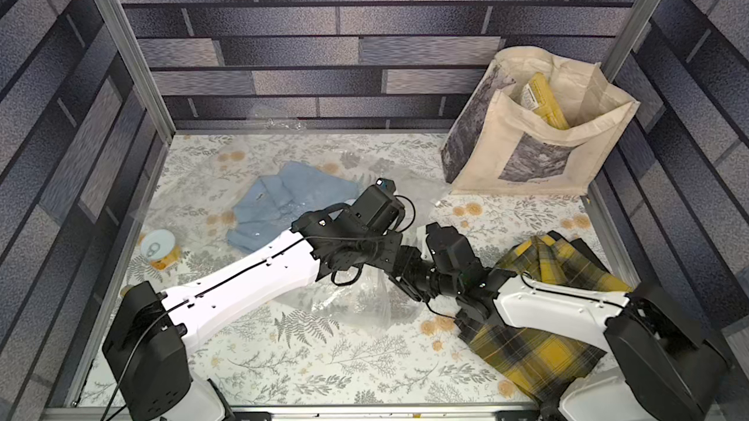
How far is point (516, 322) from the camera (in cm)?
61.8
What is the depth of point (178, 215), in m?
1.054
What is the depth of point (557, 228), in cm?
103.7
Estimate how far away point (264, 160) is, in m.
1.173
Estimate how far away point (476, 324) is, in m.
0.841
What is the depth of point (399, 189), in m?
1.101
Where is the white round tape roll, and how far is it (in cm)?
(157, 245), 93.4 cm
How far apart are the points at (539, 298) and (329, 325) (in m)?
0.453
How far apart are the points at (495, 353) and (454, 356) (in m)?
0.079
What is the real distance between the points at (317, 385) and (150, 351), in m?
0.475
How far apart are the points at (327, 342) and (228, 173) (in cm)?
52.8
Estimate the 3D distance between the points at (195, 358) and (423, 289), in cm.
47.1
